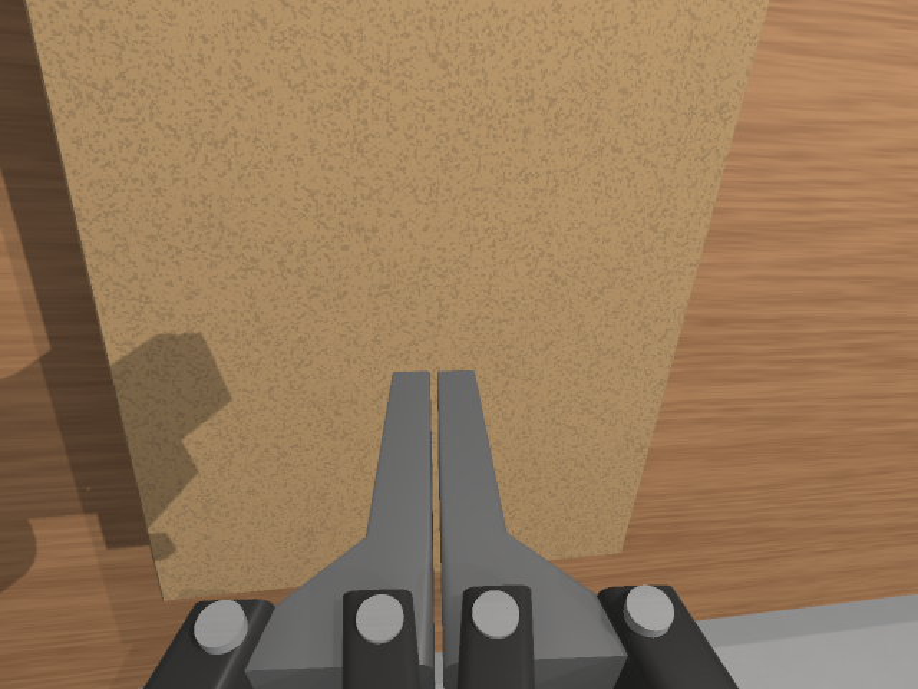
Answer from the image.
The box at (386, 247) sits 7cm from the gripper's fingertips.
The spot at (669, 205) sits 11cm from the gripper's fingertips.
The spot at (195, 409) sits 10cm from the gripper's fingertips.
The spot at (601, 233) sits 9cm from the gripper's fingertips.
